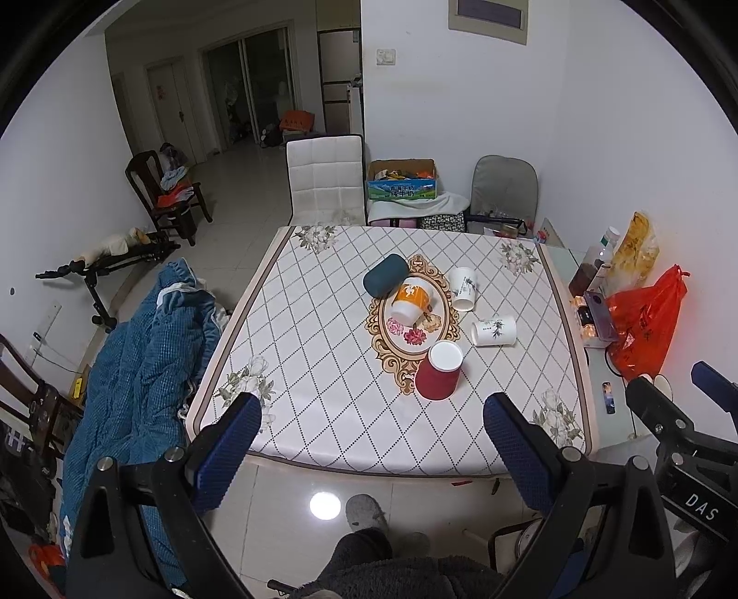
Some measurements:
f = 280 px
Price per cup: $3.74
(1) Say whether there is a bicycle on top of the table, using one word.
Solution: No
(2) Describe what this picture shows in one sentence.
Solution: Several cups, some upright and some on their sides, are on a table with a patterned cover in a room with white walls, with black gripper parts at the bottom of the view.
(3) how about the desk at (323, 369), is it farther than 100cm from the camera
Format: JSON
Solution: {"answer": false}
(4) Report the depth value at the spot at pixel (136, 369). Report lengths in centimetres. Format: JSON
Solution: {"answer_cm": 87.3}
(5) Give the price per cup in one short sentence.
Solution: The price per cup is $3.74.
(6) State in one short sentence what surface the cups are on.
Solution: The cups are on a table with a white, diamond-patterned cover.
(7) which is deeper the dark green cup at (385, 274) or the red cup at (438, 371)
Format: JSON
Solution: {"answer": "dark green cup"}
